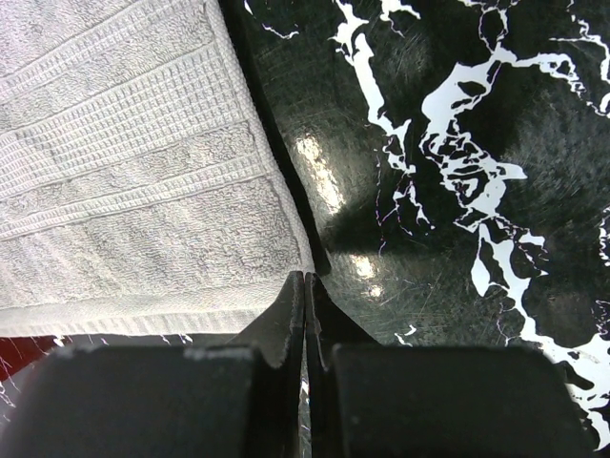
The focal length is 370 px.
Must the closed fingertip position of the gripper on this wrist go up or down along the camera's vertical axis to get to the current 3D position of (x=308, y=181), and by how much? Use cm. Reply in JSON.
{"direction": "up", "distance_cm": 4.0}

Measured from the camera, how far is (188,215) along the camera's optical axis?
181 mm

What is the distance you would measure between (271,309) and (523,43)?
0.350ft

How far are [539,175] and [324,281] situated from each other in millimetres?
94

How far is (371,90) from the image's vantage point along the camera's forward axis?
129mm

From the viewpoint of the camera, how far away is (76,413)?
31mm

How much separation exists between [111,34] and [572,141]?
0.178m

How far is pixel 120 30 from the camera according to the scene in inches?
6.00

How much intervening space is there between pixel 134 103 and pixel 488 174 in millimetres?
148

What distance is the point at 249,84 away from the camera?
143mm

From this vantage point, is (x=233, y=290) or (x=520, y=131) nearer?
(x=520, y=131)

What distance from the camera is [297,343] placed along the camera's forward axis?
8.3 centimetres

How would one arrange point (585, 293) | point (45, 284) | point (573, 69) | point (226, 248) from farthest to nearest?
1. point (45, 284)
2. point (226, 248)
3. point (585, 293)
4. point (573, 69)

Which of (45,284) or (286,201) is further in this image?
(45,284)

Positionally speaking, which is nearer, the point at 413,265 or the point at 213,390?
the point at 213,390

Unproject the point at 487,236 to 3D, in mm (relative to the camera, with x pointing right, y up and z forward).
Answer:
(65, -1, 136)

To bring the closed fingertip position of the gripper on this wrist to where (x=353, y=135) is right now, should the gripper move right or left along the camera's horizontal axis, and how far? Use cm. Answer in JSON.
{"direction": "right", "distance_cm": 1.8}

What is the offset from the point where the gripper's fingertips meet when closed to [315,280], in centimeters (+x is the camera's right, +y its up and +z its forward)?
(0.4, 0.2, -1.4)

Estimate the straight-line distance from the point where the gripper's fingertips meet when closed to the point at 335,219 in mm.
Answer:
29

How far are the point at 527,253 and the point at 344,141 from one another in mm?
78

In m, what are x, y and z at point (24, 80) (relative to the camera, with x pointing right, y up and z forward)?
(-0.136, 0.073, 0.177)

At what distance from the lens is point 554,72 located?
0.357 ft

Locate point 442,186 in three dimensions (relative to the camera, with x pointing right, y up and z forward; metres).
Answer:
(0.048, 0.017, 0.134)

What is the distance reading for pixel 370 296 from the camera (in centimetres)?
16.5

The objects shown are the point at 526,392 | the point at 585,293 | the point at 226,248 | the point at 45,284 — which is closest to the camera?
the point at 526,392

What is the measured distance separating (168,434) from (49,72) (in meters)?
0.203

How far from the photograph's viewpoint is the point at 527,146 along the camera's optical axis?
11.9cm
